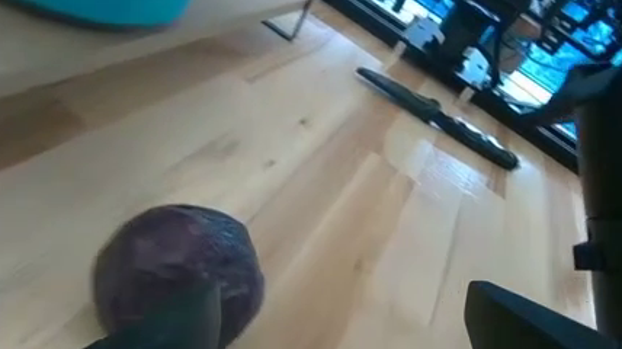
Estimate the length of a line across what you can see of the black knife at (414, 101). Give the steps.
Real span ~ 20.1 cm
Edge pixels: (359, 68), (517, 163)
Apparent span = sqrt((517 - 359)**2 + (163 - 68)**2) = 184 px
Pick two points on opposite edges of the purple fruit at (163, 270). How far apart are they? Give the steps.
Real span ~ 6.2 cm
Edge pixels: (96, 260), (263, 286)
Apparent span = sqrt((263 - 96)**2 + (286 - 260)**2) = 169 px
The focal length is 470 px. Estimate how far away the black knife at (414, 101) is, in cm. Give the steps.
Distance = focal length * real span / apparent span = 470 * 20.1 / 184 = 51.3 cm
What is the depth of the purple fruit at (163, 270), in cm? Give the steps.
Distance = focal length * real span / apparent span = 470 * 6.2 / 169 = 17.2 cm
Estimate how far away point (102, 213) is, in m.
0.22
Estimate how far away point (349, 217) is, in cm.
31.6
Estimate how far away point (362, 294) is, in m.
0.27
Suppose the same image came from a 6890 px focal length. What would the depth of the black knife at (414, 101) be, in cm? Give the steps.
Distance = focal length * real span / apparent span = 6890 * 20.1 / 184 = 752.7 cm
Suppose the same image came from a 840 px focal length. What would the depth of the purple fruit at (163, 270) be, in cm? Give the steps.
Distance = focal length * real span / apparent span = 840 * 6.2 / 169 = 30.8 cm
